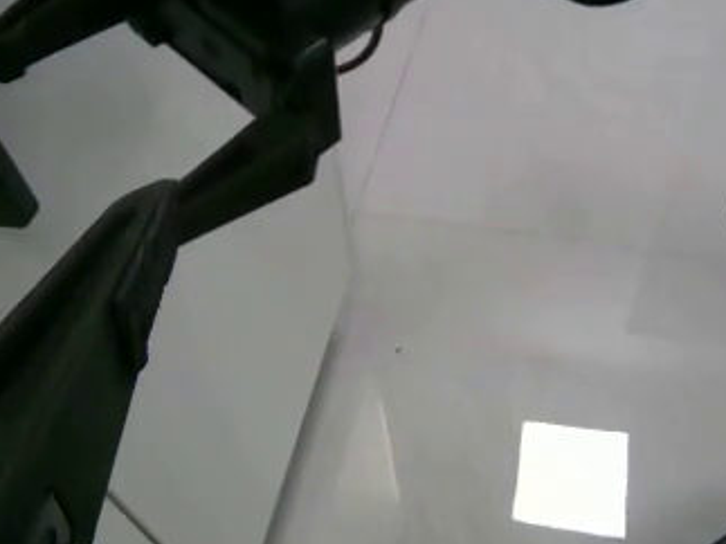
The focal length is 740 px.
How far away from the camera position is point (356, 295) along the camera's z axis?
0.973m

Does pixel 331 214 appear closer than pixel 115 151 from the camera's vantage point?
No

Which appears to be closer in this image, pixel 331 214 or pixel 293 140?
pixel 293 140

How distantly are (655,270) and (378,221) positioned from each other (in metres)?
0.378

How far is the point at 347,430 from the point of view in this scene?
2.846 feet

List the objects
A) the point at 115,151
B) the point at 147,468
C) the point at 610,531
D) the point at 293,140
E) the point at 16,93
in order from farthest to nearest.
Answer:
1. the point at 610,531
2. the point at 147,468
3. the point at 115,151
4. the point at 16,93
5. the point at 293,140

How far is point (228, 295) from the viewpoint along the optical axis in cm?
56.3

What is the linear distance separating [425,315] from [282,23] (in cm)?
70.0

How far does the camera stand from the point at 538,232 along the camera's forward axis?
996 millimetres

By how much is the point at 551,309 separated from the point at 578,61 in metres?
0.496

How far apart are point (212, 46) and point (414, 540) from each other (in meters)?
0.632

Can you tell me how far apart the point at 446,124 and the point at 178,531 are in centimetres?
78.1

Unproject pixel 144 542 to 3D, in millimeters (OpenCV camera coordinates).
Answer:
(-137, 171, 482)

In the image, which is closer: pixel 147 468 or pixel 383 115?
pixel 147 468

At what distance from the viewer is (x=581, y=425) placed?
833 mm

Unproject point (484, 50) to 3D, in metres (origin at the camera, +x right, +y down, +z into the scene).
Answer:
(0.205, -0.375, 1.242)

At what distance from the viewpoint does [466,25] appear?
128.9 centimetres

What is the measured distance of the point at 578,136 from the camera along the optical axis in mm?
1096

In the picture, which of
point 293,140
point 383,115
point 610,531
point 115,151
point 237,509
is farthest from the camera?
point 383,115

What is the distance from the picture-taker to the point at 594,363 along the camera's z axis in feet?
2.877

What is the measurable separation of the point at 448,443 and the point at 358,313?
21.1 cm

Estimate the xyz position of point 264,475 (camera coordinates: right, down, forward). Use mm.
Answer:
(-88, 182, 677)

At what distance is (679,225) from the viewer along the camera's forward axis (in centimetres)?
98.5
